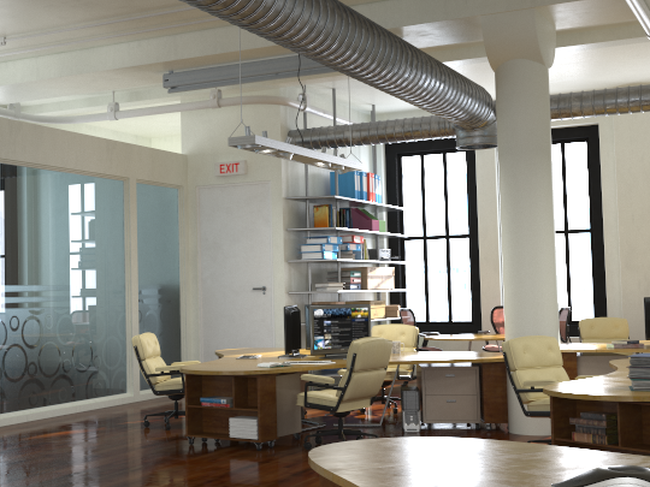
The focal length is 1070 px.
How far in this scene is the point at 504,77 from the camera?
434 inches

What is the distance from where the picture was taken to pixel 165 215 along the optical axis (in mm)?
15259

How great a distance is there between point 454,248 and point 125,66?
42.2 ft

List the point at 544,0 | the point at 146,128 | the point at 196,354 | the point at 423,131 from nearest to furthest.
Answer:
the point at 544,0, the point at 423,131, the point at 196,354, the point at 146,128

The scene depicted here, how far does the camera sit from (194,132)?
1573 cm

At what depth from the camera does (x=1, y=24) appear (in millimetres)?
11306

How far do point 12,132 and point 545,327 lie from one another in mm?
6205

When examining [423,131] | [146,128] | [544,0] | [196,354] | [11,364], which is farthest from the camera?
[146,128]

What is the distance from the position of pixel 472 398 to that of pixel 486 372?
325 millimetres

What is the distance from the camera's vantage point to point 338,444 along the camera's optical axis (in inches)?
198

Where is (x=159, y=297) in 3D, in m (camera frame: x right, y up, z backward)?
(-2.36, -0.77, -15.02)

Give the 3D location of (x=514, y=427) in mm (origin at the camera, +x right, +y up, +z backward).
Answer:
(1834, -1814, -10927)

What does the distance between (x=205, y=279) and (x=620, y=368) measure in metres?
7.45

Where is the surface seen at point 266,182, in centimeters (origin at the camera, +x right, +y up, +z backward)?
(-85, 88, -1526)

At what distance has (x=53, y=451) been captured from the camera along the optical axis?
974cm

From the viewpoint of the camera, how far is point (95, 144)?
13.5 m

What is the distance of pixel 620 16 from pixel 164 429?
630 centimetres

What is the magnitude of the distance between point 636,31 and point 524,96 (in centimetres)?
271

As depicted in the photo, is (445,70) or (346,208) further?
(346,208)

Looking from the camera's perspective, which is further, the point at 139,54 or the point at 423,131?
the point at 423,131

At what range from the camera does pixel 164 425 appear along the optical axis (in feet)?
38.3

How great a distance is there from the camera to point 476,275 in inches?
711

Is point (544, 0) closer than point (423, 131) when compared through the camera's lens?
Yes
